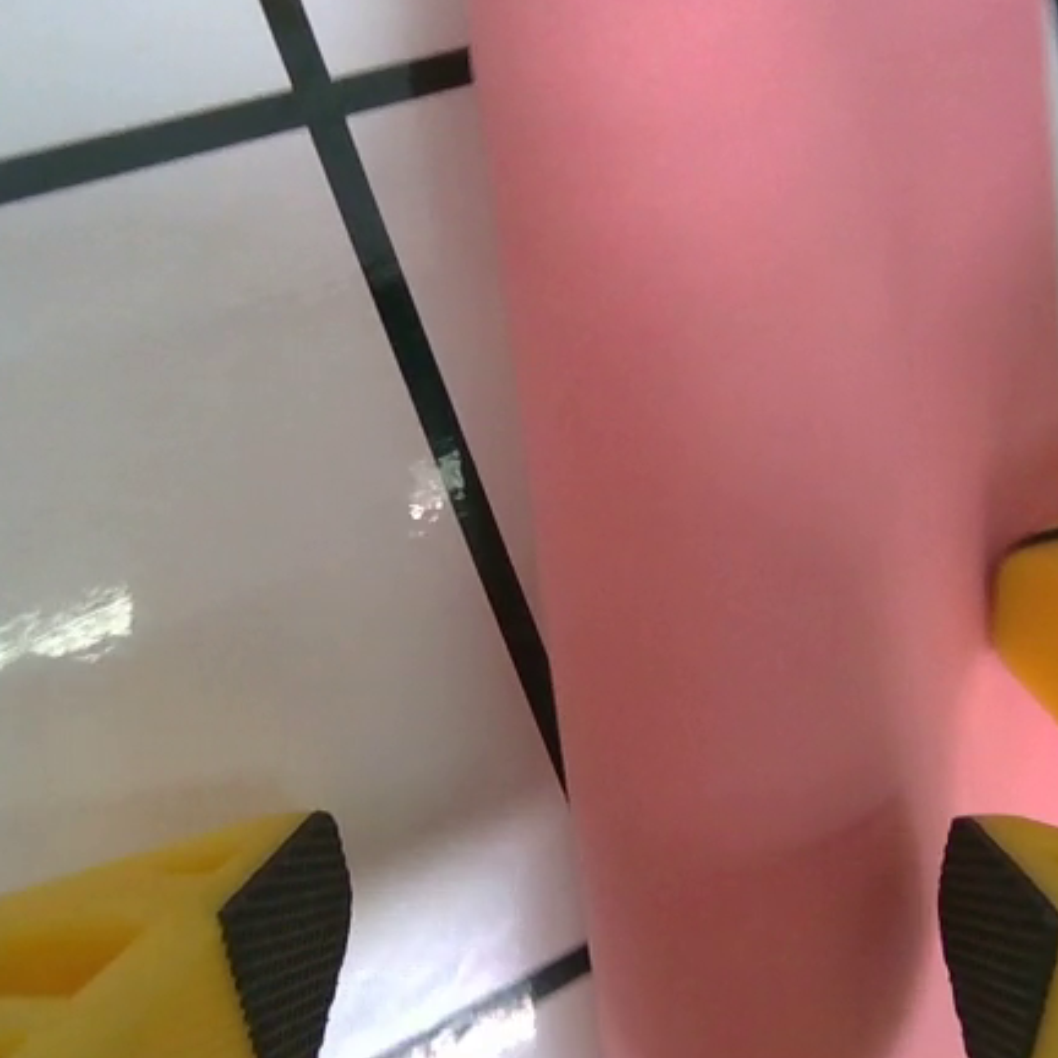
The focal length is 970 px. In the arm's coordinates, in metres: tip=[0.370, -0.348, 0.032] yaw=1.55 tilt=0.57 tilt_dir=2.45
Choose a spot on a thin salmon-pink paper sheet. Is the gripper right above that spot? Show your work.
Thin salmon-pink paper sheet: at (767, 121)
Going straight down, the gripper lands at: (580, 798)
Offset right in the picture ≈ 0.020 m
Offset up in the picture ≈ 0.078 m
Picture right, in the arm's axes = (cos(yaw), sin(yaw)) = (cos(1.55), sin(1.55)) = (0.021, 1.000)
Picture up, in the arm's axes = (-sin(yaw), cos(yaw)) = (-1.000, 0.021)
Move = offset right · picture right + offset up · picture up = 0.020 · (0.021, 1.000) + 0.078 · (-1.000, 0.021) = (-0.078, 0.022) m
Target = tip + move = (0.370, -0.348) + (-0.078, 0.022) = (0.292, -0.326) m
Distance to move = √((-0.078)² + 0.022²) = 0.081 m
Lined up (within 0.02 m)? 0.081 ≥ 0.02, so no
